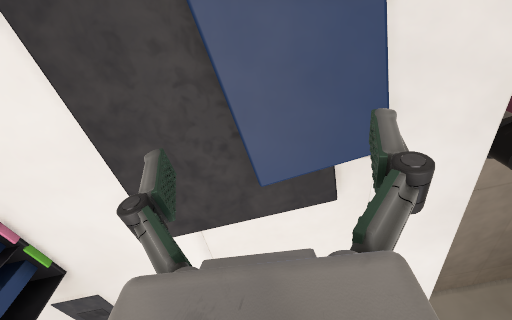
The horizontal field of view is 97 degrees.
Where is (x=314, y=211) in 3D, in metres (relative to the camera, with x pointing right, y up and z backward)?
(0.129, -0.113, -0.502)

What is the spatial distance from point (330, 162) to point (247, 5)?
9.74 inches

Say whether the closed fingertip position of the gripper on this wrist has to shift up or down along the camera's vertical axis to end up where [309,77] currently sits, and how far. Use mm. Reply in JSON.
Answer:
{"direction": "up", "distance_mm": 98}

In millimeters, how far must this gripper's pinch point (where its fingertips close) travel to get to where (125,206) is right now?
90

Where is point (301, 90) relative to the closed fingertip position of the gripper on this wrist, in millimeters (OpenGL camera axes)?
(56, 83, -151)

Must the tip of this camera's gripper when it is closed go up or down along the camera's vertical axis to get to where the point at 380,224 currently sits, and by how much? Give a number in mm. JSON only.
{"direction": "down", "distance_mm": 33}

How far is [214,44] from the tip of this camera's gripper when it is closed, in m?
0.183

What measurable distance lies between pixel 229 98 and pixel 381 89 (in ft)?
0.685

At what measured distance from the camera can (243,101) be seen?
0.312 m

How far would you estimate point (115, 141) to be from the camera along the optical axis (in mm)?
362

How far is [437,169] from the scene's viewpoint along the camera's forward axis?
494 mm

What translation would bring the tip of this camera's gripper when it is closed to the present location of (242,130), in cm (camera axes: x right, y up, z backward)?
(-2.5, 3.2, -17.5)

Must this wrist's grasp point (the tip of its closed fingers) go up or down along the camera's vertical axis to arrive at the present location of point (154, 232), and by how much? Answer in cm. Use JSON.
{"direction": "down", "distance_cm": 4.1}

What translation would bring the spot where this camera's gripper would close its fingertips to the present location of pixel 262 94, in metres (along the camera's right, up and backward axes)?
(0.003, 0.078, -0.150)

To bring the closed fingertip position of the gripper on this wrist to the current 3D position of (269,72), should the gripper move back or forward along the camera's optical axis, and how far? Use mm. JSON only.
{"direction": "forward", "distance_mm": 137}

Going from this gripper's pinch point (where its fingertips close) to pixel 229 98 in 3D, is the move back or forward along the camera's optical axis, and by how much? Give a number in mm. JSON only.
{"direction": "forward", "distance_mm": 151}

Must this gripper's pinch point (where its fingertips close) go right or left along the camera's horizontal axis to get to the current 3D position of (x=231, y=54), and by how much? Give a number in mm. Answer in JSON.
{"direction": "left", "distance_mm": 36}

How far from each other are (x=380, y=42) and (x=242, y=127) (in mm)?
206

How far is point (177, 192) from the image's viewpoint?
1.376 ft

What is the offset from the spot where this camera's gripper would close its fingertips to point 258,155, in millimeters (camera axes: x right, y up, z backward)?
(-2, -4, -197)
